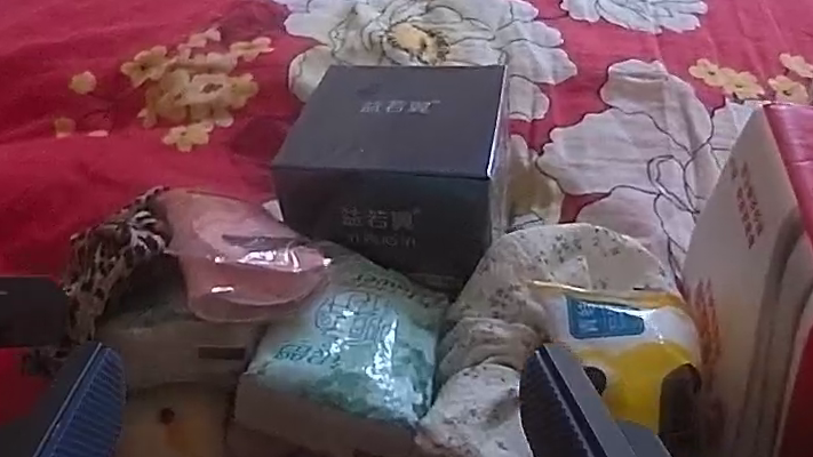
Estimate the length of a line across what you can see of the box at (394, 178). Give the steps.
True span: about 7.6 cm
Opposite edges: (273, 177), (503, 179)
Span in the image = sqrt((503 - 273)^2 + (179 - 177)^2) = 230 px
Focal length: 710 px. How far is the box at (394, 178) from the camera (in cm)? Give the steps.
Depth = focal length * true span / span in the image = 710 * 7.6 / 230 = 23.5 cm
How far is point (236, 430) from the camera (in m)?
0.200
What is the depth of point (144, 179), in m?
0.320
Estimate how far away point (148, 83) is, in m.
0.387
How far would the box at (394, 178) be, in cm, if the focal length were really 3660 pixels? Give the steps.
Depth = focal length * true span / span in the image = 3660 * 7.6 / 230 = 120.9 cm
